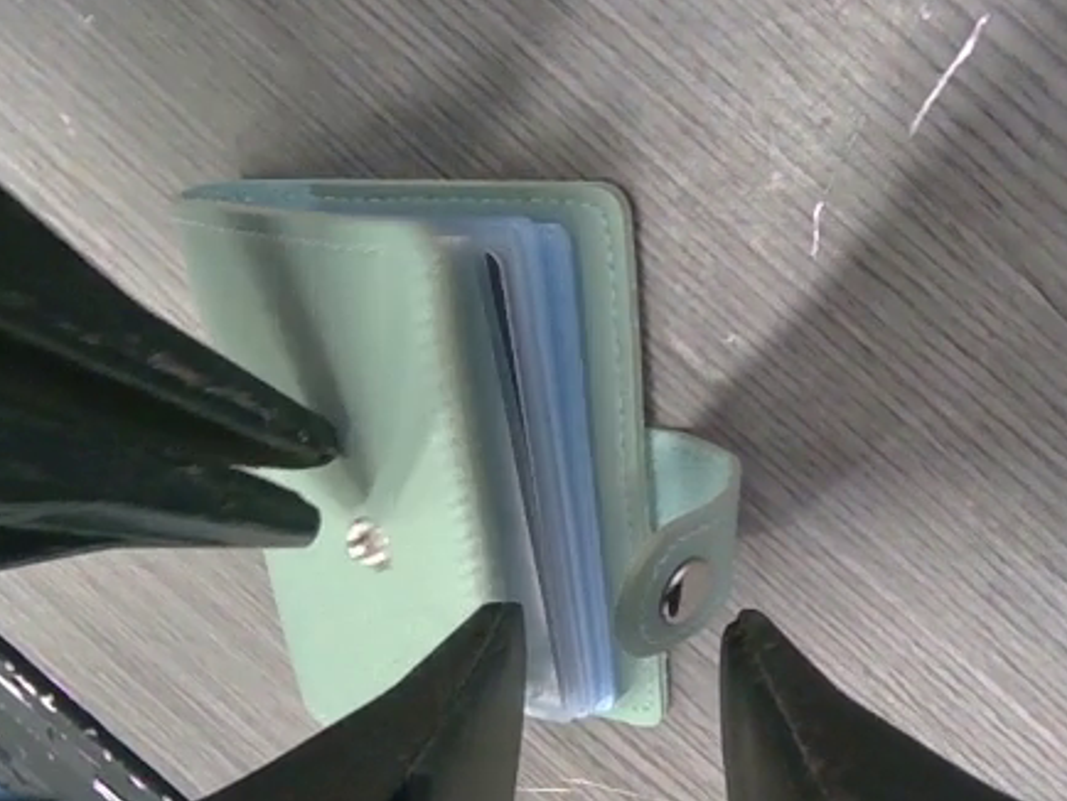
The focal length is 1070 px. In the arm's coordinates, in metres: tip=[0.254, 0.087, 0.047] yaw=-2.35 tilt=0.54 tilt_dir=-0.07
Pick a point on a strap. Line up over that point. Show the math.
Strap: at (682, 586)
Where the gripper would land: (655, 572)
Gap right in the image ≈ 0.002 m
Gap up in the image ≈ -0.005 m
Image right, in the arm's axes = (cos(yaw), sin(yaw)) = (cos(-2.35), sin(-2.35)) = (-0.703, -0.711)
Image up, in the arm's axes = (-sin(yaw), cos(yaw)) = (0.711, -0.703)
Move = gap right × image right + gap up × image up = 0.002 × (-0.703, -0.711) + (-0.005) × (0.711, -0.703) = (-0.005, 0.002) m
Goal = tip + move = (0.254, 0.087) + (-0.005, 0.002) = (0.249, 0.089) m
Distance to move = √((-0.005)² + 0.002²) = 0.005 m
Lined up before moving (within 0.02 m)? 0.005 < 0.02, so yes
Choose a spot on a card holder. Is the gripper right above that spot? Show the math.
Card holder: at (394, 340)
Where the gripper would land: (655, 572)
Gap right in the image ≈ -0.032 m
Gap up in the image ≈ 0.038 m
Image right, in the arm's axes = (cos(yaw), sin(yaw)) = (cos(-2.35), sin(-2.35)) = (-0.703, -0.711)
Image up, in the arm's axes = (-sin(yaw), cos(yaw)) = (0.711, -0.703)
Move = gap right × image right + gap up × image up = -0.032 × (-0.703, -0.711) + 0.038 × (0.711, -0.703) = (0.050, -0.004) m
Goal = tip + move = (0.254, 0.087) + (0.050, -0.004) = (0.304, 0.083) m
Distance to move = √(0.050² + (-0.004)²) = 0.050 m
Lined up (within 0.02 m)? 0.050 ≥ 0.02, so no
